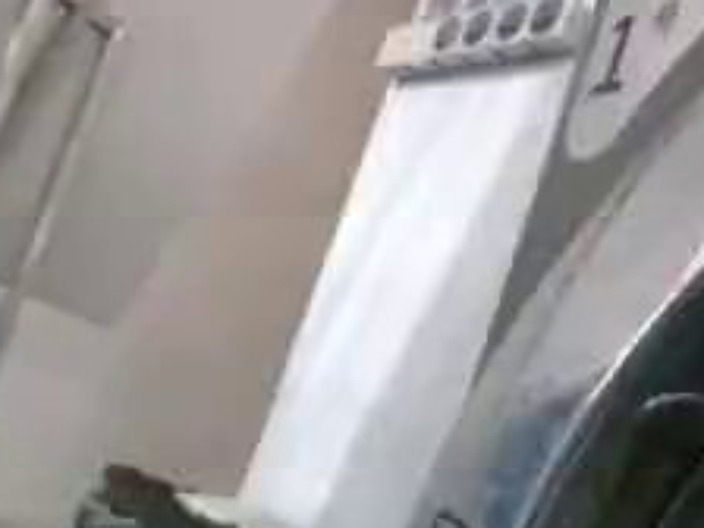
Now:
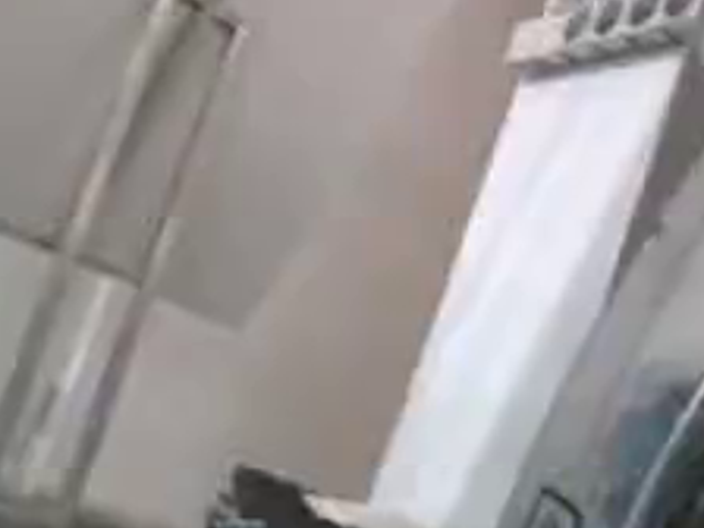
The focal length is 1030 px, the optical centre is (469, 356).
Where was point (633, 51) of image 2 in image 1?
[501, 63]
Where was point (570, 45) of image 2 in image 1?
[440, 54]
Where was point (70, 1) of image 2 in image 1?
out of view
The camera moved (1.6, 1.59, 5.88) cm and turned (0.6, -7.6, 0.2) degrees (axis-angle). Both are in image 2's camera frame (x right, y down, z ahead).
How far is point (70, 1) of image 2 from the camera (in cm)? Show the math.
Same point in image 1: out of view, so can't triangulate
Depth ≈ 118.0 cm
